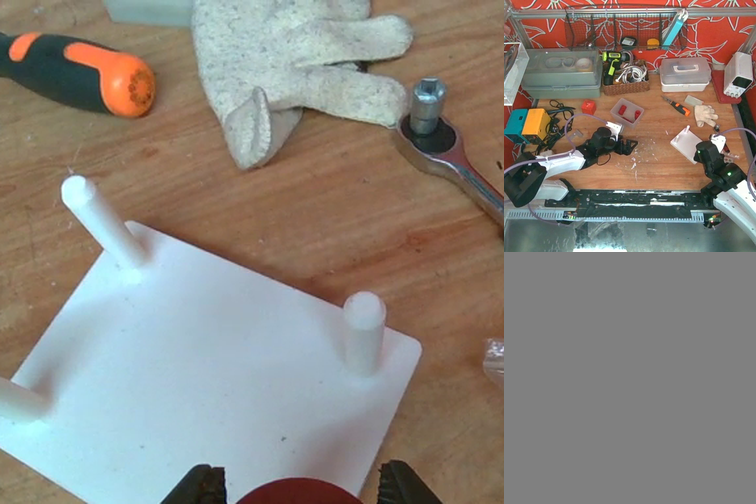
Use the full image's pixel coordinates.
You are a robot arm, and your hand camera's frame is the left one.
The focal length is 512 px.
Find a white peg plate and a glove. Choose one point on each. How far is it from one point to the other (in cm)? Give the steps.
White peg plate: at (213, 381), depth: about 21.8 cm
Glove: at (292, 59), depth: about 28.5 cm
Gap in the image plane: about 17.4 cm
Depth gap = 28.5 - 21.8 = 6.7 cm
Distance = sqrt(gap in the image plane^2 + depth gap^2) = sqrt(17.4^2 + 6.7^2) = 18.6 cm
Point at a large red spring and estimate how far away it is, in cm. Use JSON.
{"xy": [299, 499], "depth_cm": 8.8}
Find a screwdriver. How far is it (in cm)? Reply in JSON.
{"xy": [55, 68], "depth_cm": 28.3}
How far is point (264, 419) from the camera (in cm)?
20.9
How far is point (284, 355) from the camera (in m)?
0.219
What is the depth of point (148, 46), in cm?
33.0
